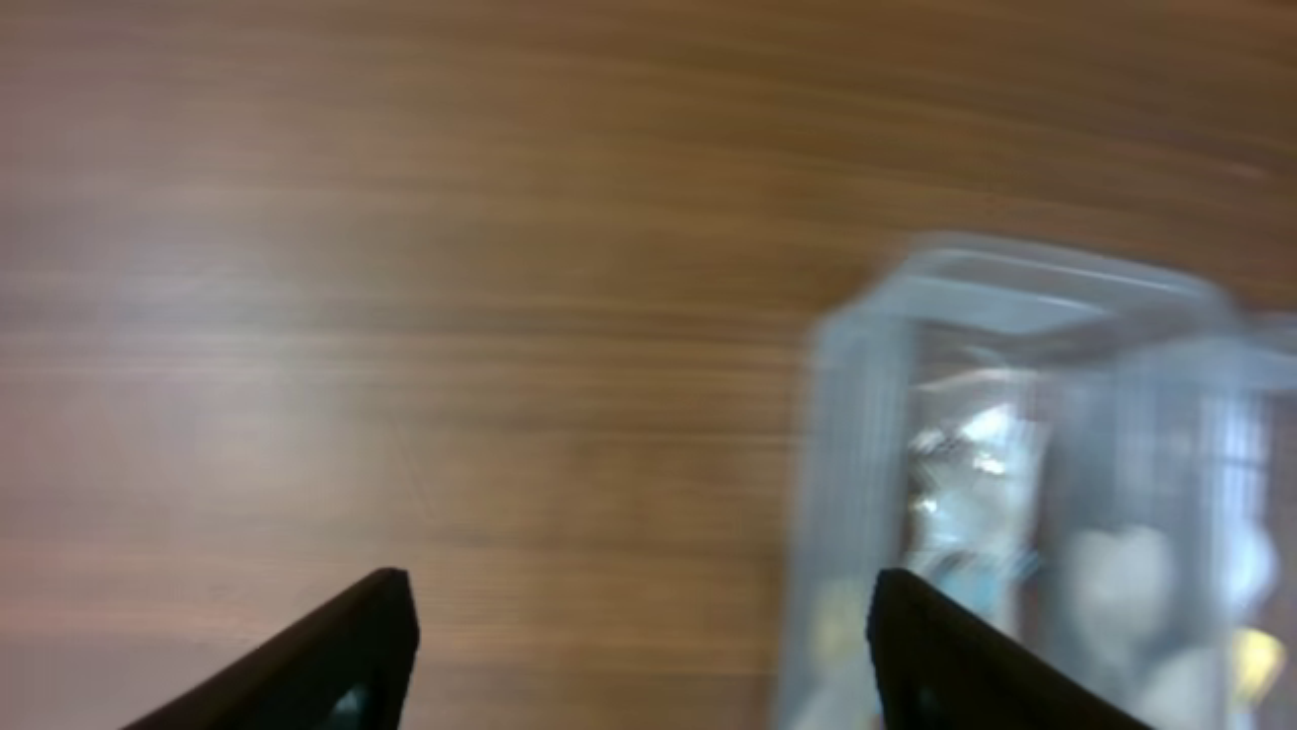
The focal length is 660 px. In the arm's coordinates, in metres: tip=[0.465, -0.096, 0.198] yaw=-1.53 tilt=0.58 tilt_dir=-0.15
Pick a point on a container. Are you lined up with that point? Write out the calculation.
Container: at (1028, 361)
Going straight down, the gripper lands at: (588, 490)
Error right in the image ≈ 0.222 m
Error up in the image ≈ 0.064 m
Image right, in the arm's axes = (cos(yaw), sin(yaw)) = (cos(-1.53), sin(-1.53)) = (0.041, -0.999)
Image up, in the arm's axes = (-sin(yaw), cos(yaw)) = (0.999, 0.041)
Move = error right · image right + error up · image up = 0.222 · (0.041, -0.999) + 0.064 · (0.999, 0.041) = (0.073, -0.219) m
New position = tip + move = (0.465, -0.096) + (0.073, -0.219) = (0.538, -0.315) m
Length of the move = √(0.073² + (-0.219)²) = 0.231 m
Lined up (within 0.02 m)? 0.231 ≥ 0.02, so no
